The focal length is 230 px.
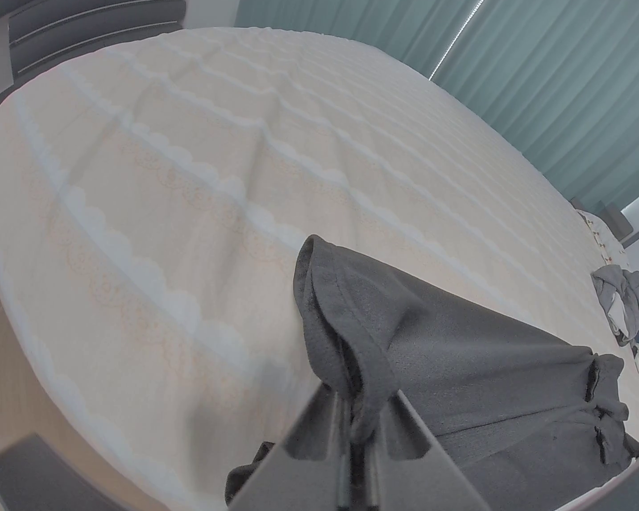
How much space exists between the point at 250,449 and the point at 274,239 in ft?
0.374

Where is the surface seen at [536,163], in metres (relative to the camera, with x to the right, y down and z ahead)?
(1.405, -0.615, 1.050)

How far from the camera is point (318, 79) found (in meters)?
0.325

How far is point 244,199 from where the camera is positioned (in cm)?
15.4

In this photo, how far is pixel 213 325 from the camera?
0.355ft

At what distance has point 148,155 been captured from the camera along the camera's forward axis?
0.145m

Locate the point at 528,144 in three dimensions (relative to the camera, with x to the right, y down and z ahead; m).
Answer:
(1.305, -0.717, 1.014)

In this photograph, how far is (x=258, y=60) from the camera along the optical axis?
29.6cm

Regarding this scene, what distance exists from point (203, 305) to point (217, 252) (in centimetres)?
3.1

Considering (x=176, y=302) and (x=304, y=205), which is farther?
(x=304, y=205)

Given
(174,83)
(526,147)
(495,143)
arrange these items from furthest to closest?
1. (526,147)
2. (495,143)
3. (174,83)

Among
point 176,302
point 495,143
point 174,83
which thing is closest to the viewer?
point 176,302

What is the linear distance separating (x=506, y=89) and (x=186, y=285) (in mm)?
1706

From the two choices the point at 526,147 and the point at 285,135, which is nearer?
the point at 285,135

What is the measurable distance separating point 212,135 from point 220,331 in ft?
0.521

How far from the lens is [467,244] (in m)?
0.219

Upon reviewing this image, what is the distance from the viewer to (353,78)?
1.304ft

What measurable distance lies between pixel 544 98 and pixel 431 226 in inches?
62.52

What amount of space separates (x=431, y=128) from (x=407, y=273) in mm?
381

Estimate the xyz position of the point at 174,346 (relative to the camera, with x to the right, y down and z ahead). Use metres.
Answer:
(-0.069, 0.042, 0.098)

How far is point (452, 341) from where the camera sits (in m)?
0.138

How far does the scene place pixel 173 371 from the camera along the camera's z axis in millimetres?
92

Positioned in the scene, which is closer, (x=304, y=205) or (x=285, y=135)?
(x=304, y=205)
